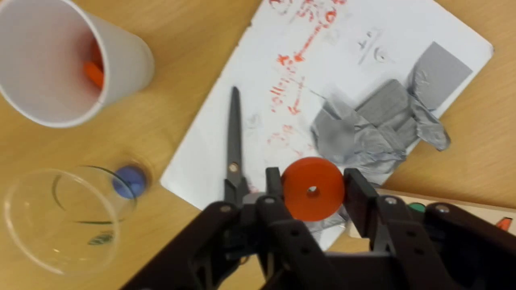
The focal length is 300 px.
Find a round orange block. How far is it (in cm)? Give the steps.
Pixel: (312, 180)
Edges: (308, 157), (318, 220)
Size in the image = √((318 - 308)² + (220 - 157)²) = 64 px
Physical size ≈ 3.6 cm
Distance from the camera = focal length × physical size / size in the image = 300 × 3.6 / 64 = 16.9 cm
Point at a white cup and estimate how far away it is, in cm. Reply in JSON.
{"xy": [49, 30], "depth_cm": 23.5}
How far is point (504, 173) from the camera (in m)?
0.30
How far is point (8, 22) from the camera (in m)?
0.20
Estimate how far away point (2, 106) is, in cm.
32.3
